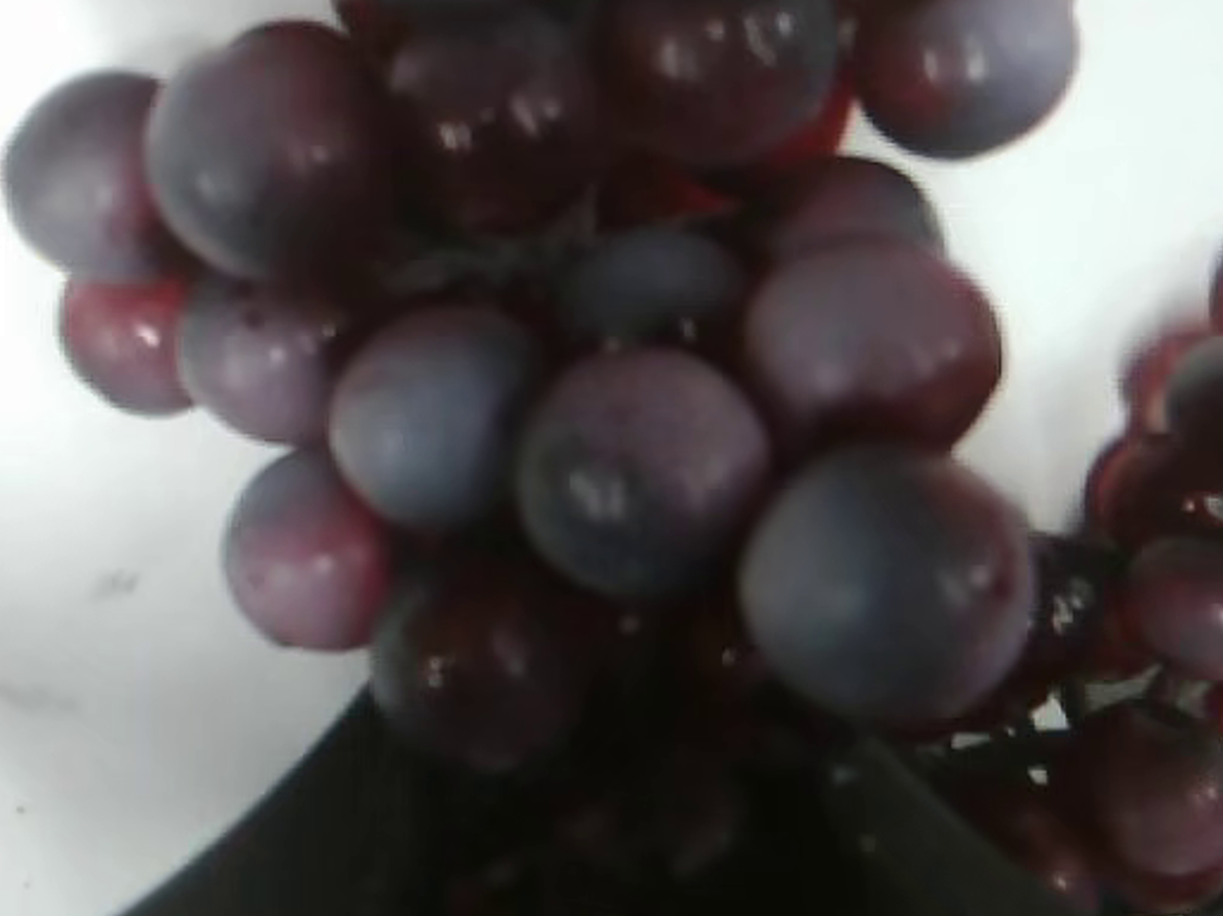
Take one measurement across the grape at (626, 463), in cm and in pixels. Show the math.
Real span ≈ 1.7 cm
Opposite edges: (544, 401), (729, 540)
Span in the image = sqrt((729 - 544)^2 + (540 - 401)^2) = 231 px
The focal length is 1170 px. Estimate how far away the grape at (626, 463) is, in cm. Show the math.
Depth = focal length * real span / span in the image = 1170 * 1.7 / 231 = 8.6 cm
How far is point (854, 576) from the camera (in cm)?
7.6
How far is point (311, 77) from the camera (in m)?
0.088
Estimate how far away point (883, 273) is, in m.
0.086
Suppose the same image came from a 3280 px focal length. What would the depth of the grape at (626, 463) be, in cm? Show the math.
Depth = focal length * real span / span in the image = 3280 * 1.7 / 231 = 24.1 cm
